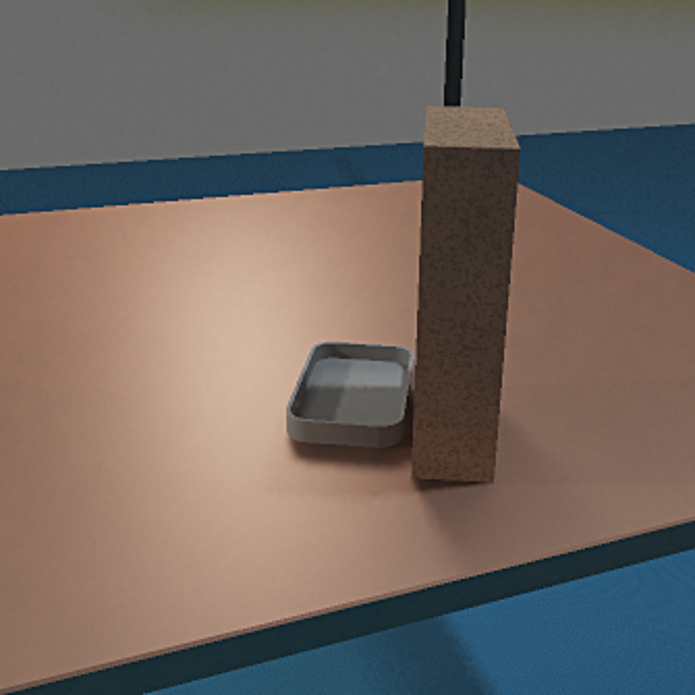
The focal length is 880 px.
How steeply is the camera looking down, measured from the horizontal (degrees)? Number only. 26
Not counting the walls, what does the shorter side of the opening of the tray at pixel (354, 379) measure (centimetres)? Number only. 9
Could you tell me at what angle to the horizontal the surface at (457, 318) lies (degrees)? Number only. 90
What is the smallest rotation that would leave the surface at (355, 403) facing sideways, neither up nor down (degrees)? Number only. 90
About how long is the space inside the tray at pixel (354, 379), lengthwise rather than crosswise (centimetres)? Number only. 14
